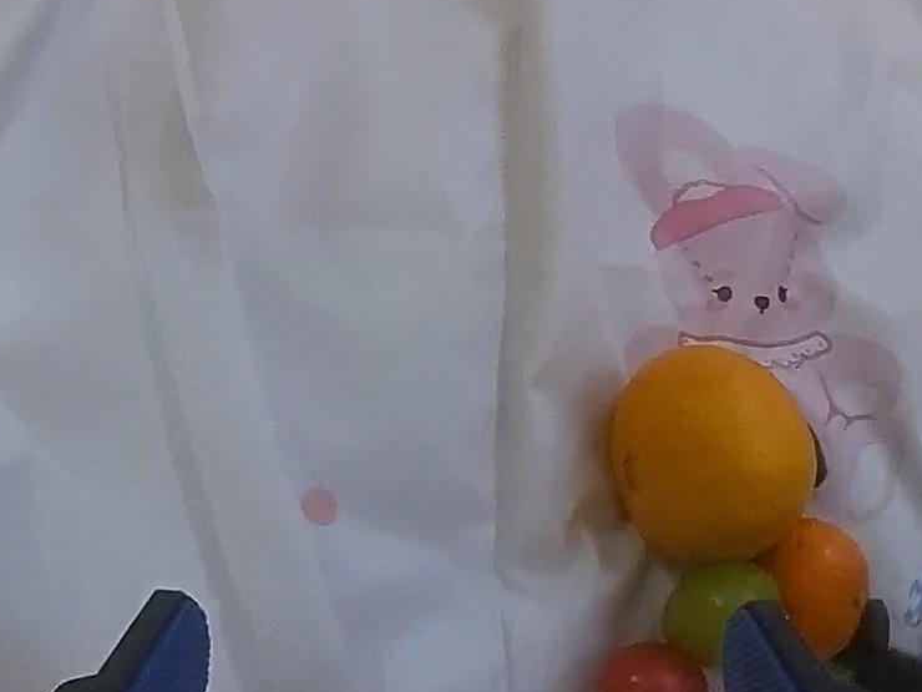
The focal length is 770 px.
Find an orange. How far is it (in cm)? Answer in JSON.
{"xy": [710, 443], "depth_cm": 18.7}
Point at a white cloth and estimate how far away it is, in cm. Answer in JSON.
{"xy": [303, 44], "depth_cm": 22.8}
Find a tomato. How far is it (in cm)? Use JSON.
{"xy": [648, 685], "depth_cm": 18.4}
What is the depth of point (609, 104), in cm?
26.2
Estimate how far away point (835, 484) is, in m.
0.236
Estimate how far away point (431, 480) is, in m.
0.201
